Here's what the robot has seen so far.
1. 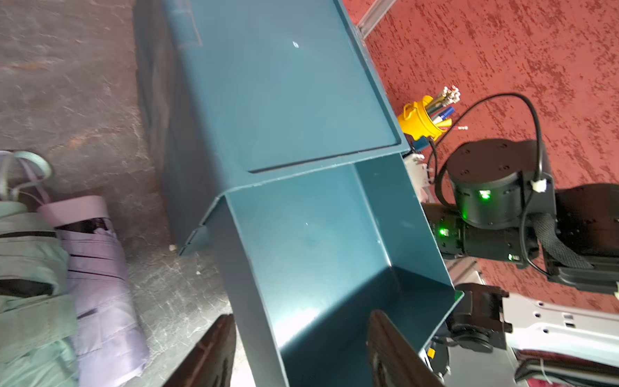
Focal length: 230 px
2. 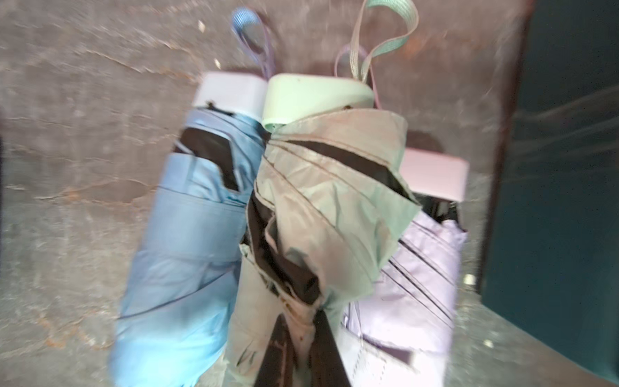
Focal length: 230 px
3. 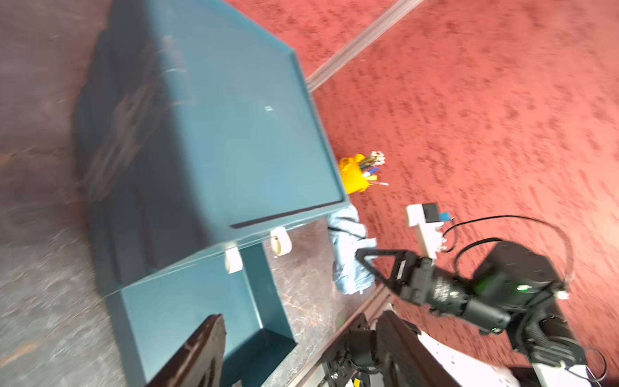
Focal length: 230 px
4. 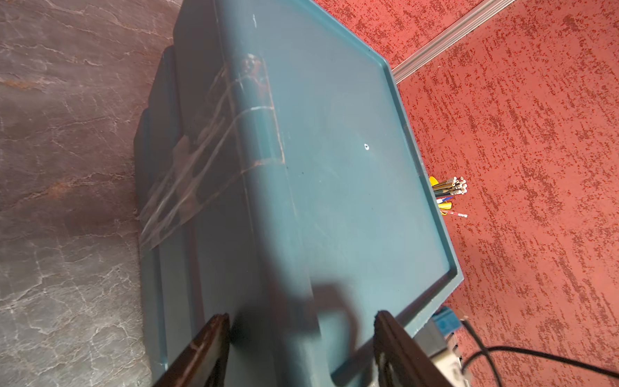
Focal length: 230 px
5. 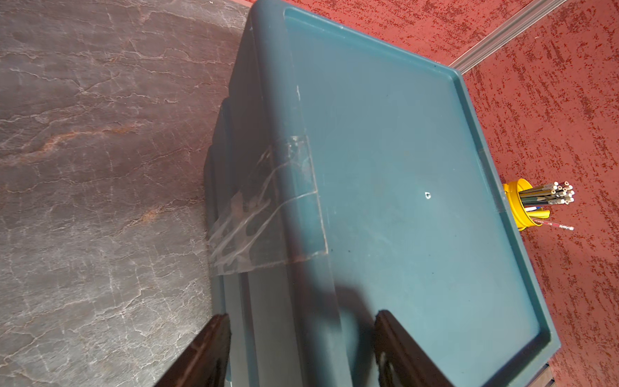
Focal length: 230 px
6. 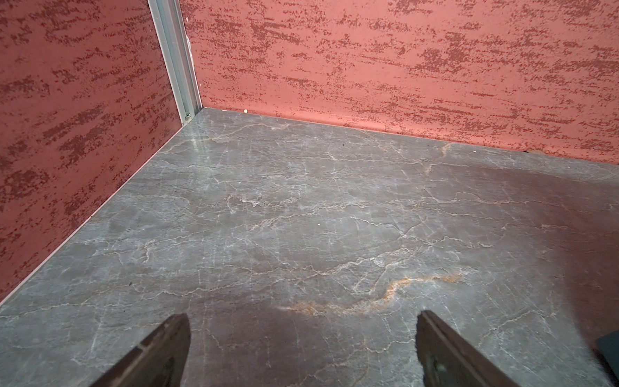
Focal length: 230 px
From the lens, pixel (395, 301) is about 20.7 cm away.
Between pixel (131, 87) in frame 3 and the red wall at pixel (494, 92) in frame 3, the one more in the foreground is pixel (131, 87) in frame 3.
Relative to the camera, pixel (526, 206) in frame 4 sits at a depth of 58.3 cm.
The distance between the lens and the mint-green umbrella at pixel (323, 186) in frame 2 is 9.5 cm.
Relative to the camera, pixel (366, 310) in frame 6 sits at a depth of 19.9 cm.
